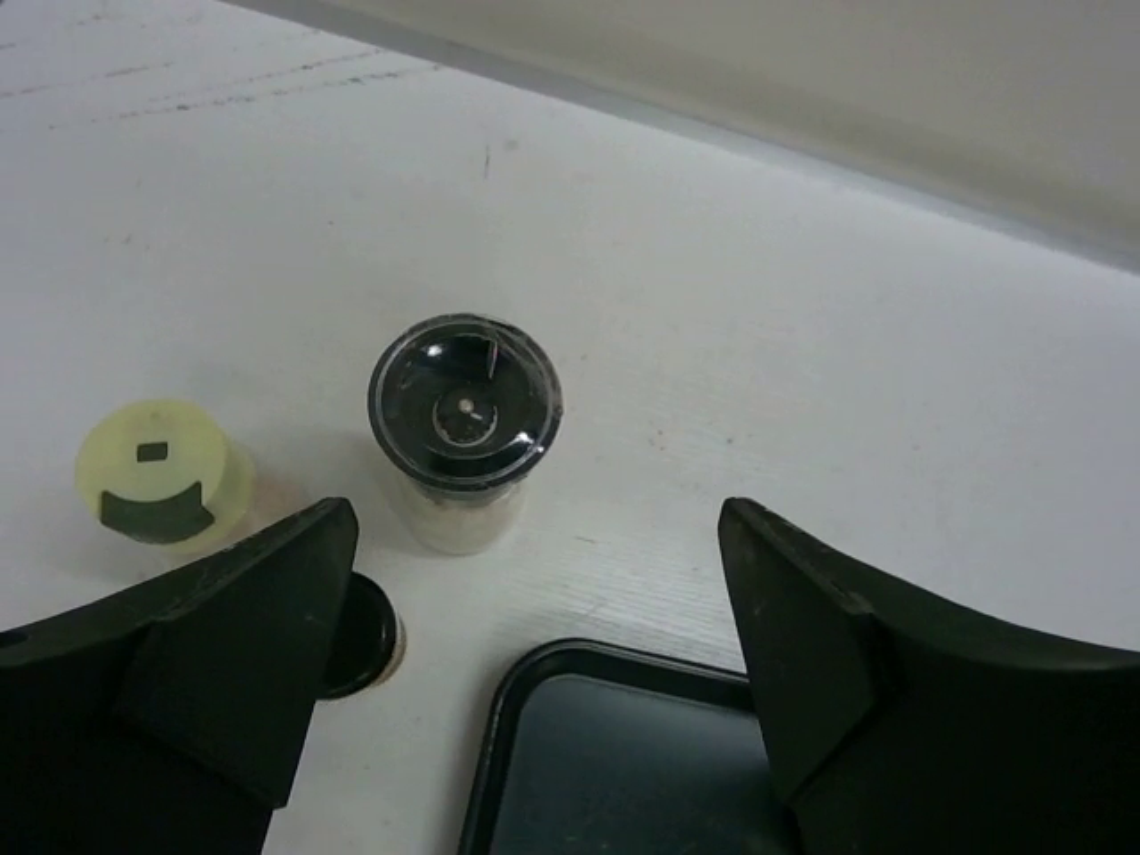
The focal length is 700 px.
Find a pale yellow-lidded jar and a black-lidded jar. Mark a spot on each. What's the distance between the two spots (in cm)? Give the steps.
Pale yellow-lidded jar: pixel (164, 480), depth ≈ 22.5 cm
Black-lidded jar: pixel (465, 392), depth ≈ 22.5 cm
Offset across the image ≈ 10.3 cm
Depth offset = 22.5 - 22.5 = 0.0 cm
Total distance = √(offset across the image² + depth offset²) = √(10.3² + 0.0²) = 10.3 cm
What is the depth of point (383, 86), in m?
0.424
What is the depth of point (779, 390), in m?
0.399
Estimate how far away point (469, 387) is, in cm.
22.6
